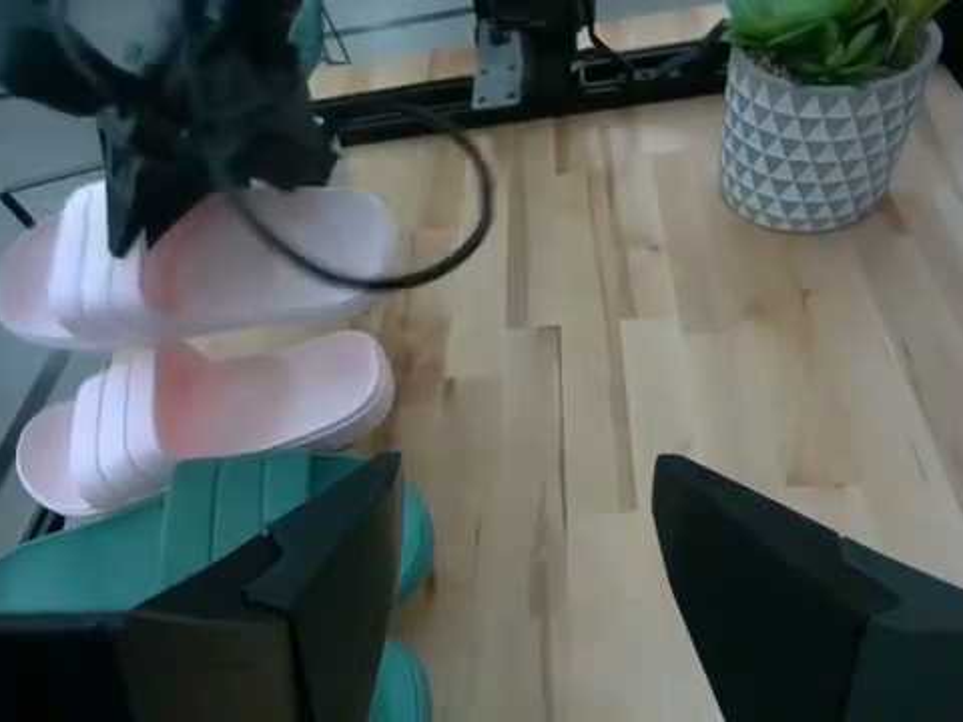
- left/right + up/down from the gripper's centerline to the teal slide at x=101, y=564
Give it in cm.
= left 23.1 / down 18.6
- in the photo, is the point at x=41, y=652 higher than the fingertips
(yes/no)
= No.
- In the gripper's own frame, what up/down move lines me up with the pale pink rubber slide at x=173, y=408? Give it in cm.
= down 11.3
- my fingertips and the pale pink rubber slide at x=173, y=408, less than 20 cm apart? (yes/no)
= No.
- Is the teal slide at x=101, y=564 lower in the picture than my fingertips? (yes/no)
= Yes.
